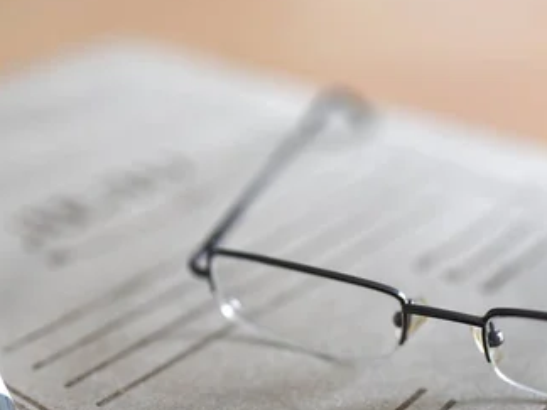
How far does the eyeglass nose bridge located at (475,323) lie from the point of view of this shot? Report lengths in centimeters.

Estimated at 33.3 cm.

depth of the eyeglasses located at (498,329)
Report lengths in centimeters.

It's 33.5 cm away.

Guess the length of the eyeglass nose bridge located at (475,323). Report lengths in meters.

I'd guess 0.023 m.

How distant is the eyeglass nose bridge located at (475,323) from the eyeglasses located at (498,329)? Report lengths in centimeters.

Best guess: 0.6 cm.

